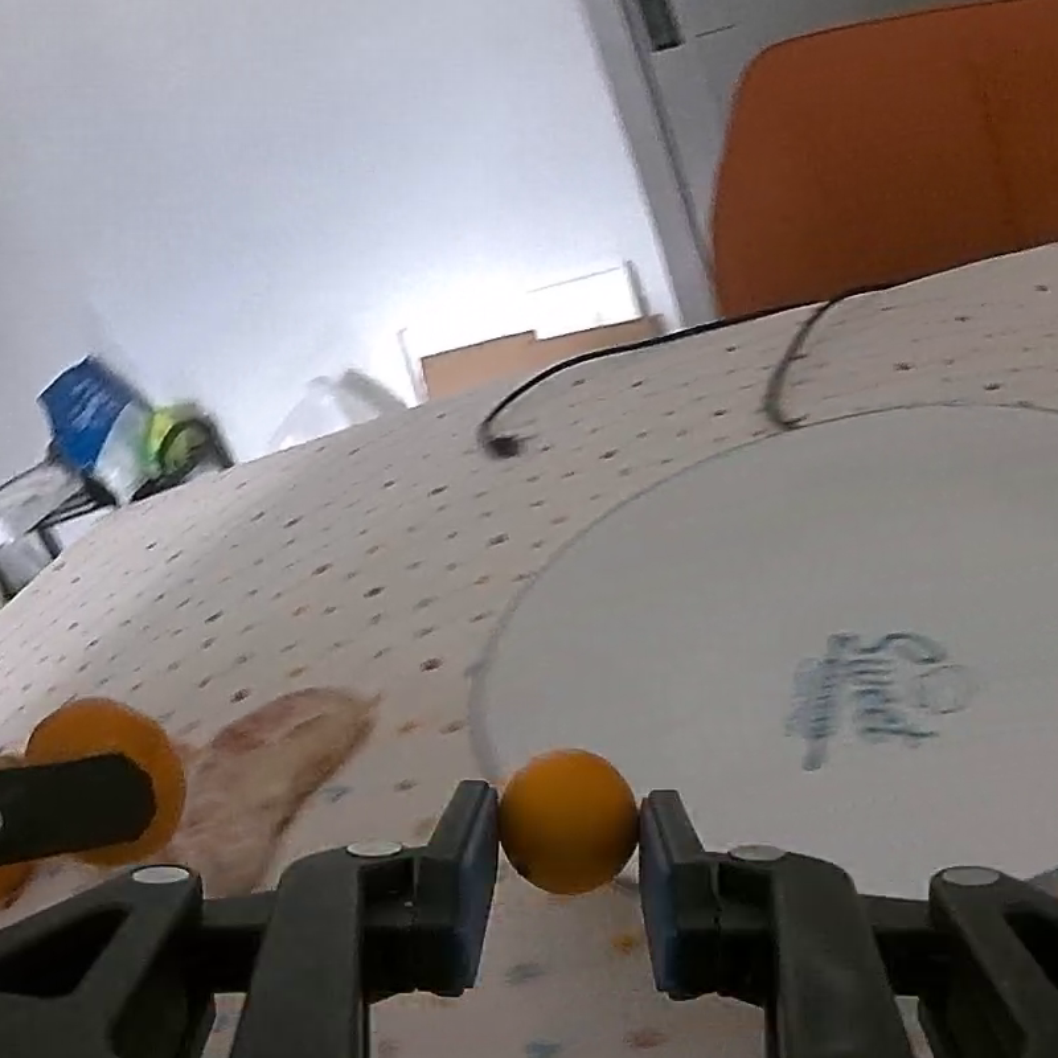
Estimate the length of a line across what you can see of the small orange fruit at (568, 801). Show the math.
Real size ~ 2.0 cm
Endpoints: (568, 750), (568, 895)
Size in pixels = 895 - 750 = 145 px
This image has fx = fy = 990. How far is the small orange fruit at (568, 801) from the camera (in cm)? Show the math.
Distance = focal length * real size / size in pixels = 990 * 2.0 / 145 = 13.7 cm
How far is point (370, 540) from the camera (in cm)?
45.1
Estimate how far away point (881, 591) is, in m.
0.285
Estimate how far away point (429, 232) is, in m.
1.721
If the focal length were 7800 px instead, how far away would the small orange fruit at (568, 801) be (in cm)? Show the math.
Distance = focal length * real size / size in pixels = 7800 * 2.0 / 145 = 107.6 cm
